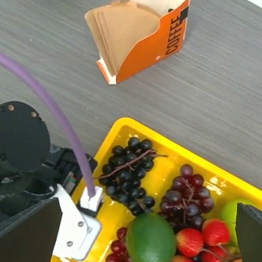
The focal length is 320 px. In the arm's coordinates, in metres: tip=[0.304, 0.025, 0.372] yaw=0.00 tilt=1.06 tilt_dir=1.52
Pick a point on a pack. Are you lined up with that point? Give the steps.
Pack: at (171, 26)
Going straight down, the gripper lands at: (131, 221)
Error right in the image ≈ 0.054 m
Error up in the image ≈ 0.280 m
Image right, in the arm's axes = (cos(yaw), sin(yaw)) = (cos(0.00), sin(0.00)) = (1.000, 0.000)
Image up, in the arm's axes = (-sin(yaw), cos(yaw)) = (0.000, 1.000)
Move = error right * image right + error up * image up = 0.054 * (1.000, 0.000) + 0.280 * (0.000, 1.000) = (0.054, 0.280) m
Target = tip + move = (0.304, 0.025) + (0.054, 0.280) = (0.358, 0.305) m
Length of the move = sqrt(0.054^2 + 0.280^2) = 0.285 m
Lined up (within 0.02 m)? 0.285 >= 0.02, so no
